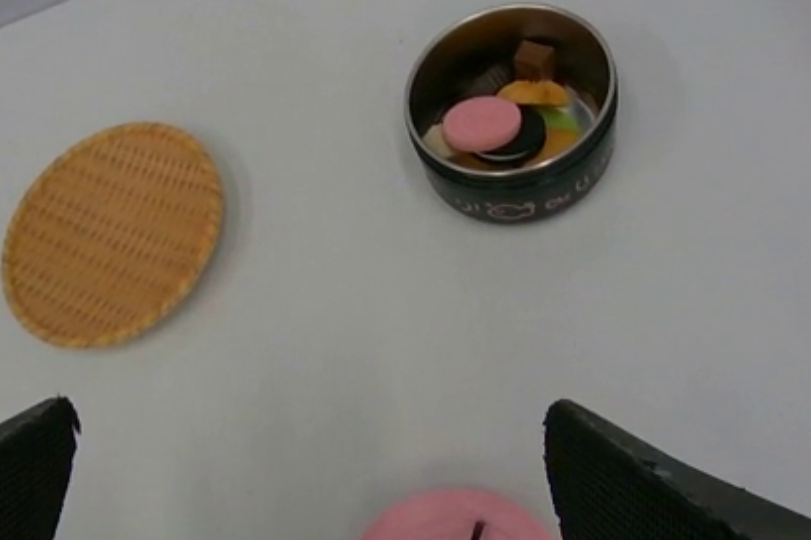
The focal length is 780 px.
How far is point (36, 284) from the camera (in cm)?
55.7
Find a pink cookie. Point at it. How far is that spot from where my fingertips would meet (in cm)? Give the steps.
Where the fingertips would meet: at (302, 412), depth: about 14.9 cm
Pink cookie: at (484, 122), depth: about 44.6 cm
Forward = object depth - fingertip depth = 44.6 - 14.9 = 29.7 cm
Right of the fingertips: about 9.7 cm
Down from the fingertips: about -12.6 cm
Straight-line distance = sqrt(forward^2 + right^2 + down^2) = sqrt(29.7^2 + 9.7^2 + (-12.6)^2) = 33.7 cm
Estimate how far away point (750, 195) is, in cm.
43.3
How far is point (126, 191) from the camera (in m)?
0.57
